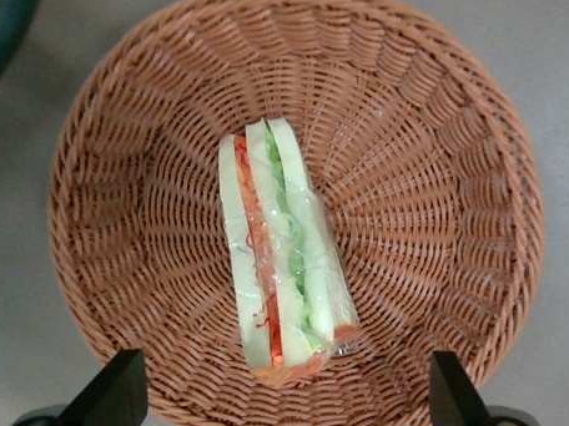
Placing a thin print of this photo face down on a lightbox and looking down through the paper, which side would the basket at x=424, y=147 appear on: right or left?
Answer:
Left.
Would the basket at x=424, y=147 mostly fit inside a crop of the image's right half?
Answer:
Yes.
